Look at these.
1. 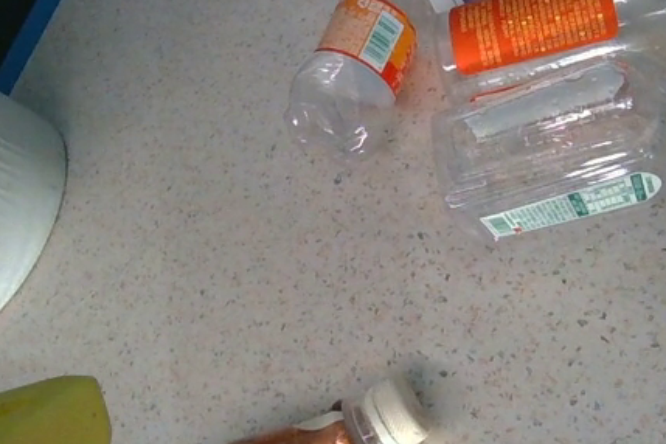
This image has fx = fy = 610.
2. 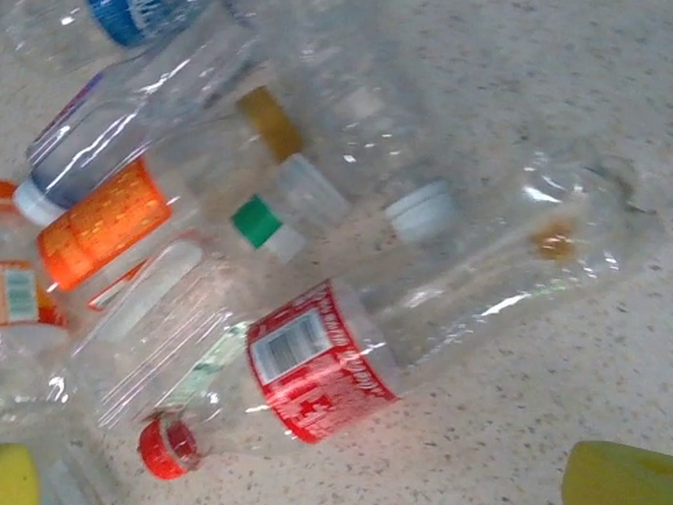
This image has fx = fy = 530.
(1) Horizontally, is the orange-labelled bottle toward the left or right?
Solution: left
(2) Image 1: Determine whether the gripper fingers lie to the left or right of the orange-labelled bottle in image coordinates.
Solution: left
